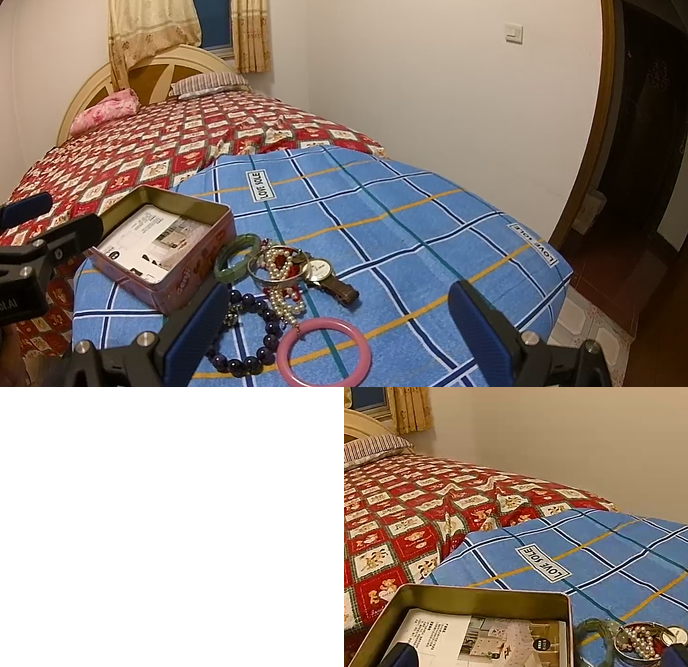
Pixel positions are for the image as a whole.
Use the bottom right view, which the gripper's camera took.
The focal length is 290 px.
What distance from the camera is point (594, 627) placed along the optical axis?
30.6cm

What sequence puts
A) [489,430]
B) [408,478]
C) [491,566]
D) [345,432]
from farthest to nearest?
[489,430]
[345,432]
[408,478]
[491,566]

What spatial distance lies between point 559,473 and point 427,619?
5.571ft

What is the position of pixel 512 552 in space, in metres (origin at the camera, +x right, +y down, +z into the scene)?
(-0.006, 0.041, 0.461)

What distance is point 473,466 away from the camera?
1284 mm

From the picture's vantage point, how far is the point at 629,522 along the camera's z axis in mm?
523

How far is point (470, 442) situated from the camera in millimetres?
2602

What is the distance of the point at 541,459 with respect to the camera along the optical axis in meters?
2.00

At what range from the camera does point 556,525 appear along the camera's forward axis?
537mm

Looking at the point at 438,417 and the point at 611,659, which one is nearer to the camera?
the point at 611,659

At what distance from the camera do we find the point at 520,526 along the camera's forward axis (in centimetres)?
53.6

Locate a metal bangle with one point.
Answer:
(640, 643)

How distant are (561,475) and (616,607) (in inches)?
64.35

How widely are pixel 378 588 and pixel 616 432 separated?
4.711 ft

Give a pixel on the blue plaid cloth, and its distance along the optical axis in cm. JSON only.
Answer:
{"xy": [654, 567], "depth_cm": 40.4}

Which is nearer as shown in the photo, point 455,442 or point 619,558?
point 619,558

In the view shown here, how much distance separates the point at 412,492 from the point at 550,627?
29.67 inches

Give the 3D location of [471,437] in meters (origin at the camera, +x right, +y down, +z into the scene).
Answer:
(-0.418, -0.833, 2.591)

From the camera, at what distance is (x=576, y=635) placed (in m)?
0.29
